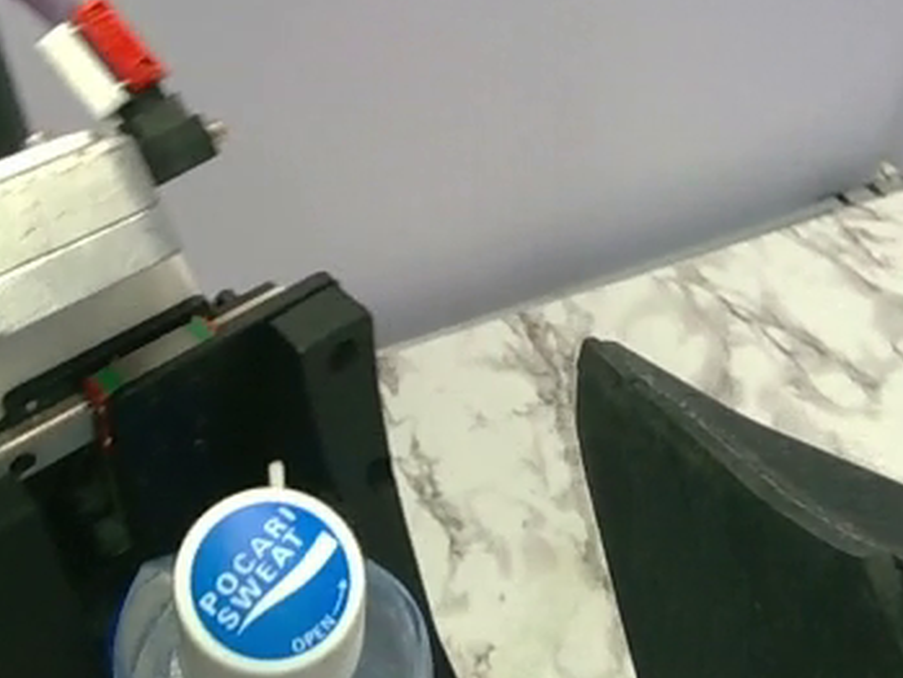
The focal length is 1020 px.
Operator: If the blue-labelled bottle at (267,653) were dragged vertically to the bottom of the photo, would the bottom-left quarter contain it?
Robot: yes
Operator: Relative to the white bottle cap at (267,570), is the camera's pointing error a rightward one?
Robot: yes
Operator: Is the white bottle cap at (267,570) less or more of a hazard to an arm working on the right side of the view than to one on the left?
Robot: less
